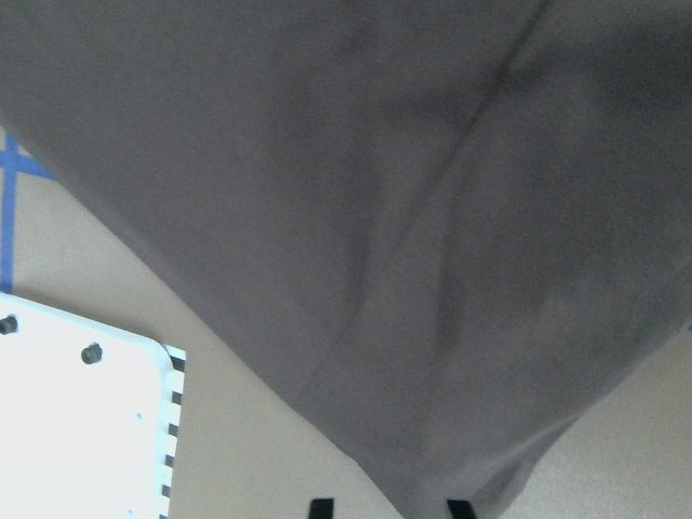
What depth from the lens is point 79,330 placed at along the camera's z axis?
0.892 feet

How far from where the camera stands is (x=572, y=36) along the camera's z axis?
19.7cm

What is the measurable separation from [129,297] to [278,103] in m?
0.134

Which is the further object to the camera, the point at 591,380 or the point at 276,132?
the point at 276,132

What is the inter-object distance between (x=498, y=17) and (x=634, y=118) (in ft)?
0.218

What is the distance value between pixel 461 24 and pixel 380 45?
0.034 metres

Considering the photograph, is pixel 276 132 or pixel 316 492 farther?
pixel 316 492

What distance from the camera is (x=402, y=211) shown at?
22.5cm

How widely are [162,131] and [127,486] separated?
19.6 cm

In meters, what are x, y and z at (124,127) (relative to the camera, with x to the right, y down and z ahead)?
(-0.112, -0.066, 0.252)

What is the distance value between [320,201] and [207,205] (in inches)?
2.29

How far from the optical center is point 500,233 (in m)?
0.213

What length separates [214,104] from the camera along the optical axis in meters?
0.235

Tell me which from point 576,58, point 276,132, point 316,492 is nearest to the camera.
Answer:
point 576,58

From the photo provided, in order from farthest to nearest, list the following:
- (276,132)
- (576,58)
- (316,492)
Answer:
(316,492), (276,132), (576,58)

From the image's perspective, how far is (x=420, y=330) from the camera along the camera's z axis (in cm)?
23.1

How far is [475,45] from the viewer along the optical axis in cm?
20.5

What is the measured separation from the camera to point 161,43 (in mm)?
238

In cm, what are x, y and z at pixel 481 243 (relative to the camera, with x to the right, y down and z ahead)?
(5.8, -0.6, 21.6)

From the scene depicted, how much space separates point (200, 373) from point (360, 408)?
0.090m

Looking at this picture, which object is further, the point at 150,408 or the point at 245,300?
the point at 150,408

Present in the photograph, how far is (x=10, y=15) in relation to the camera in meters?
0.262

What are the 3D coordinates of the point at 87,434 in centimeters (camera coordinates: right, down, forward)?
(-14.7, 10.0, 28.2)
